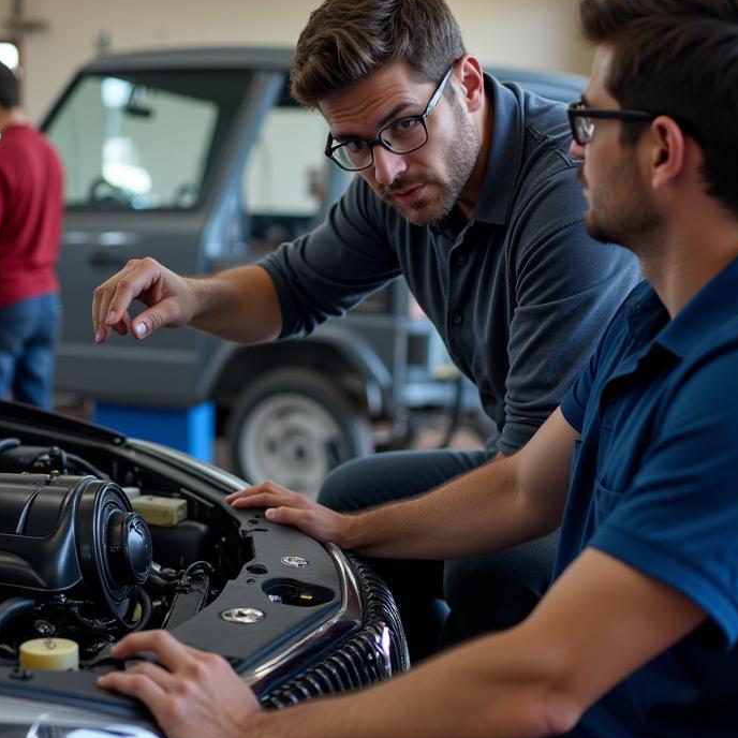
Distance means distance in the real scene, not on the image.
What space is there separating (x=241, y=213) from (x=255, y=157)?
0.42 m

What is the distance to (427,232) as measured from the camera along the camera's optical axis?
2516 millimetres

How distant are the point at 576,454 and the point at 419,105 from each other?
83 centimetres

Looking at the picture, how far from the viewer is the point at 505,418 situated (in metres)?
2.28

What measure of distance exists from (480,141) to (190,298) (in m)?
0.66

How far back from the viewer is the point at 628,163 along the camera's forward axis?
142 cm

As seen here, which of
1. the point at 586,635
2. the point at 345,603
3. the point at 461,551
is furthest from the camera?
the point at 461,551

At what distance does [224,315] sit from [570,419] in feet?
3.55

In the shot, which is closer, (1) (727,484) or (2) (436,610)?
(1) (727,484)

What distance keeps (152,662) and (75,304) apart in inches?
163

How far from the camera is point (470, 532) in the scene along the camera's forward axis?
1.94m

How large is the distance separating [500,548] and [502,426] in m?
0.55

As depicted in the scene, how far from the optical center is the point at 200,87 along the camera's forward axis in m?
5.41

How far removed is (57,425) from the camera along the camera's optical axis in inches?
92.7

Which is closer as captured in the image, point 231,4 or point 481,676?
point 481,676

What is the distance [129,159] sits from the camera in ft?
17.7

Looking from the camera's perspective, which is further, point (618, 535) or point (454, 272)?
point (454, 272)

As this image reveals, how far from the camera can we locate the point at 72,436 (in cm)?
231

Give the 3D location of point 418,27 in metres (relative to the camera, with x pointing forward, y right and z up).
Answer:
(2.19, 0.09, 0.61)

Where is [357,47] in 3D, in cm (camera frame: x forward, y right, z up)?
(214, -2, 57)

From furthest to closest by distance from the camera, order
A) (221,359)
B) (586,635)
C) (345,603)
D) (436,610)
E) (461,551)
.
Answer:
(221,359) > (436,610) > (461,551) > (345,603) > (586,635)

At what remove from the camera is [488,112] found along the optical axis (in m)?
2.35

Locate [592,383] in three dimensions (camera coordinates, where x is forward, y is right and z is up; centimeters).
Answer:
(171, 31, -2)
